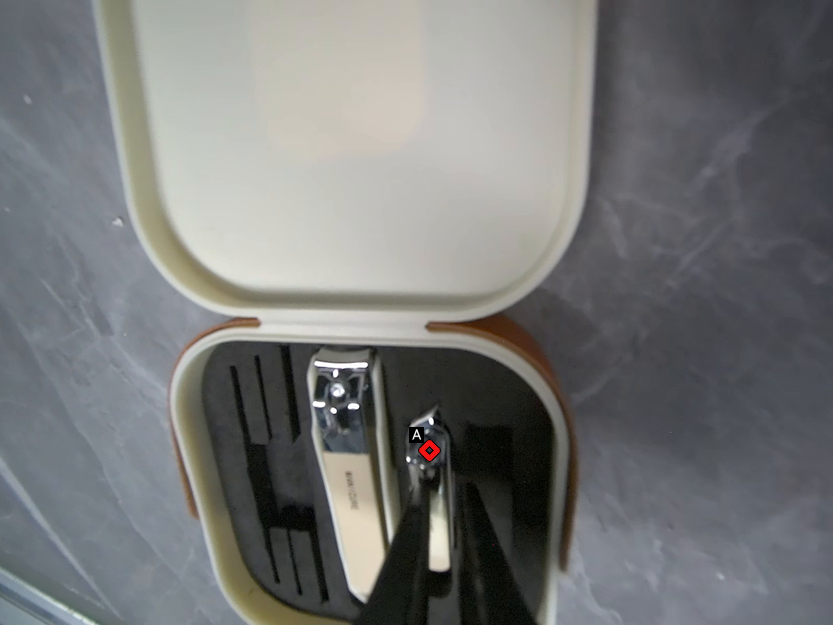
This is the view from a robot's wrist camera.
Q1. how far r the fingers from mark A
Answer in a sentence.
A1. The gap between the jaw tips and mark A is about 16mm.

